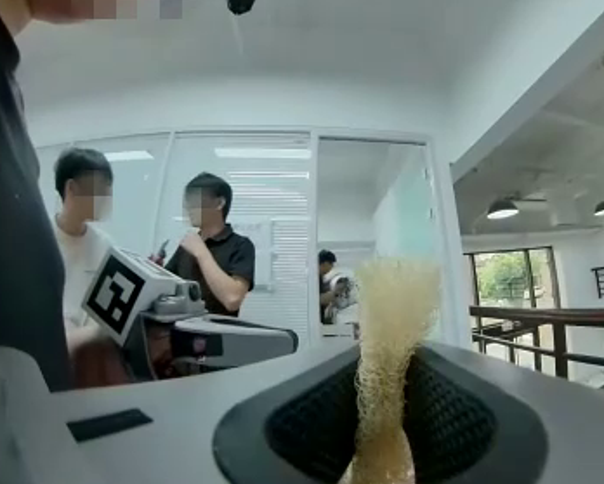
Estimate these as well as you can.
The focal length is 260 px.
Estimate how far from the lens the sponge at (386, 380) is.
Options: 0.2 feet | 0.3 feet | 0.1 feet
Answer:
0.3 feet
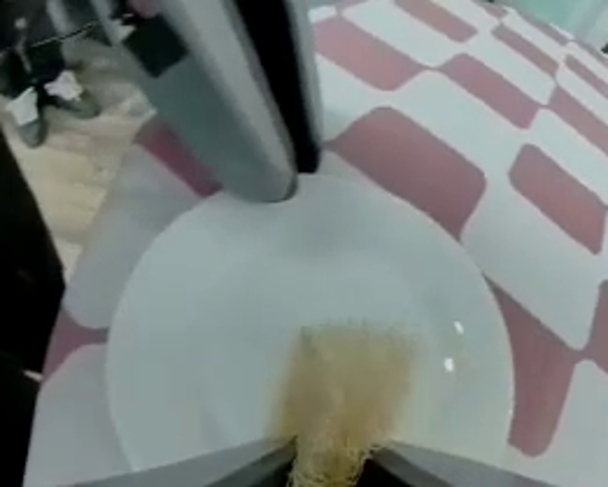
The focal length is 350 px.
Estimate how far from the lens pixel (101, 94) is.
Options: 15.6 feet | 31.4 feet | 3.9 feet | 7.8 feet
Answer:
3.9 feet
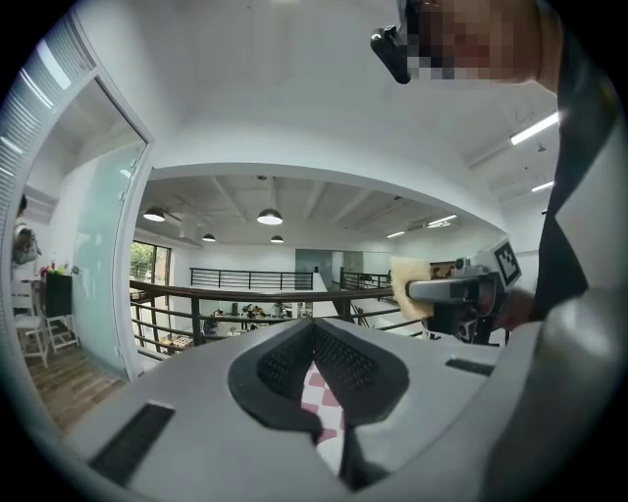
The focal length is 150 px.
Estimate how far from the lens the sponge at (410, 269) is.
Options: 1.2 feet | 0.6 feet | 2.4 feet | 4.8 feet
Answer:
0.6 feet
